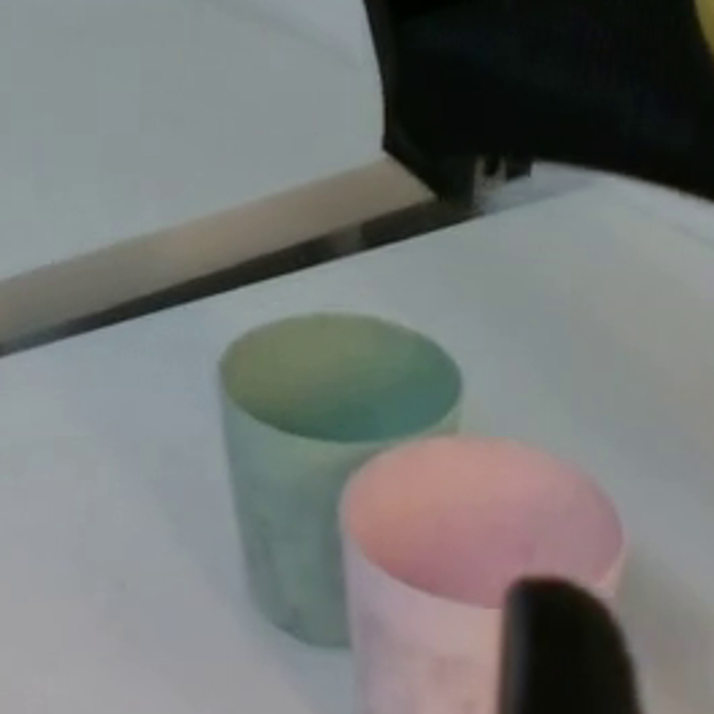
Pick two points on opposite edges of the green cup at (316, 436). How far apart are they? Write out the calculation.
Actual span ≈ 9.2 cm
Endpoints: (248, 570), (377, 319)
Span in the image = √((377 − 248)² + (570 − 319)²) = 282 px
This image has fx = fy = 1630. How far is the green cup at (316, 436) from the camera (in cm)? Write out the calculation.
Depth = focal length × actual span ÷ span in the image = 1630 × 9.2 ÷ 282 = 53.2 cm
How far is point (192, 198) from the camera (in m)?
0.843
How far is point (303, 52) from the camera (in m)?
1.023
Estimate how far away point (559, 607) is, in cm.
10.7
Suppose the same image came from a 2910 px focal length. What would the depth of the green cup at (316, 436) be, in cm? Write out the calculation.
Depth = focal length × actual span ÷ span in the image = 2910 × 9.2 ÷ 282 = 94.9 cm
